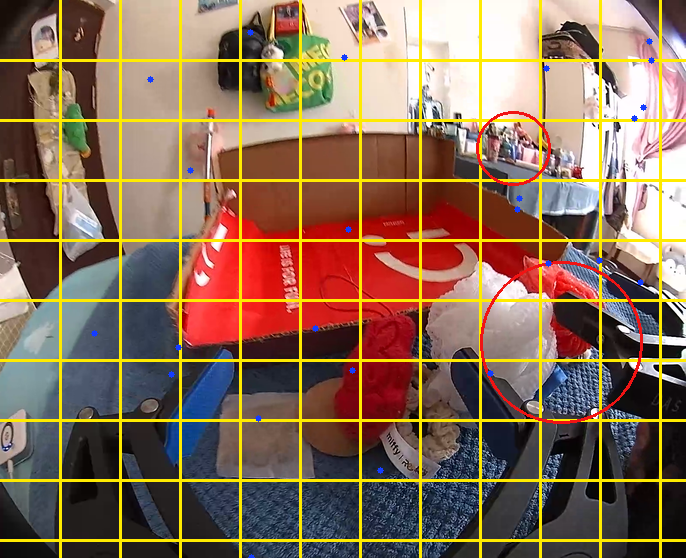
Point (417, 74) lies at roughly 1131 mm from the camera.
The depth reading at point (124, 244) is 1184 mm.
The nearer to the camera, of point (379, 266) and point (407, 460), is point (407, 460).
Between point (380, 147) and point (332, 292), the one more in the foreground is point (332, 292).
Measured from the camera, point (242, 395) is 155 mm away.
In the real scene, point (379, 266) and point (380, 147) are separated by 198 mm, point to point.
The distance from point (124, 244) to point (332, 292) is 1597 mm.
